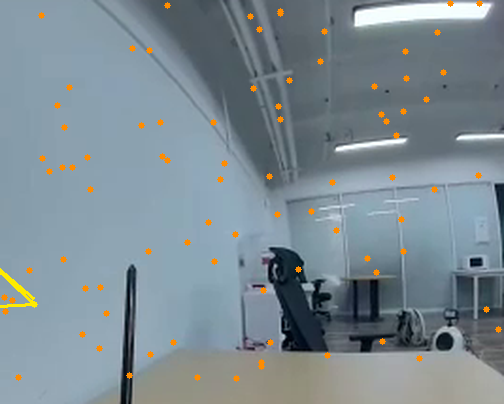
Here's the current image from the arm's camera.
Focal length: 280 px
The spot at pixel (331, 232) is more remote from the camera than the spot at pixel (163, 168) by 13.0 ft.
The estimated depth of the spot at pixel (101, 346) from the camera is 2.0 ft.
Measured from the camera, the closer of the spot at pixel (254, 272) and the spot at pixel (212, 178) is the spot at pixel (212, 178).
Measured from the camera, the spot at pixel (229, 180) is 8.2 ft away.
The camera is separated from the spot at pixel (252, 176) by 12.7 ft.
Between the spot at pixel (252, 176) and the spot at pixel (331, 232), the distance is 6.8 ft.
